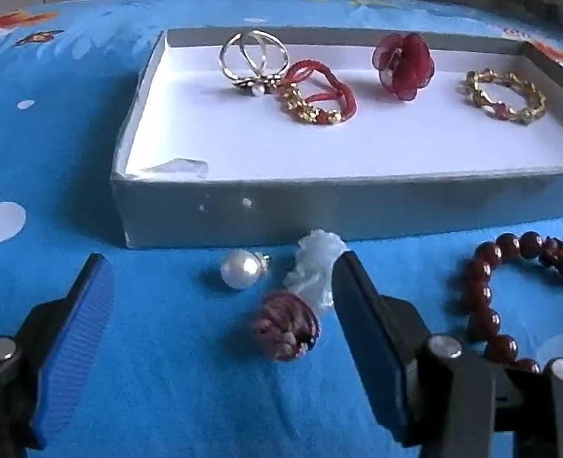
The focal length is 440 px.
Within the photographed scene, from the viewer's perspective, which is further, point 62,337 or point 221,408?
point 221,408

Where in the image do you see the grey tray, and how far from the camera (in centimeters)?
(367,208), 16.3 centimeters

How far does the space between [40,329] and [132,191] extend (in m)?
0.07

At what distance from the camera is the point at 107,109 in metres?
0.25

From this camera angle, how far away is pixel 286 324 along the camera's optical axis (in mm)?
130

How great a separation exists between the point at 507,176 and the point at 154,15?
1.207ft

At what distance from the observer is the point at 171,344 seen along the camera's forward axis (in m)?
0.14

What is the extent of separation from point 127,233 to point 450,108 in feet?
0.70

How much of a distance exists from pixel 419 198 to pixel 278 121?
104 millimetres

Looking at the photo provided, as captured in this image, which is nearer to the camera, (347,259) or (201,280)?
(347,259)

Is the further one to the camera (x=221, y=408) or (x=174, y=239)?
(x=174, y=239)

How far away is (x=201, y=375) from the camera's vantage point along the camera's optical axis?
12.9 cm

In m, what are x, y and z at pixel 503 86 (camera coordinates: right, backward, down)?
(0.176, -0.298, -0.102)

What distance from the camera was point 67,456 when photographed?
0.10 m

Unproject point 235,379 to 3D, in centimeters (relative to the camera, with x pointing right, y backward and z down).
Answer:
(-1.3, -12.9, 4.6)

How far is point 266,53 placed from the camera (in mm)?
281

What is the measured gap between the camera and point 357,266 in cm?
11.5

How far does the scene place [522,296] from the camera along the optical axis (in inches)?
6.15
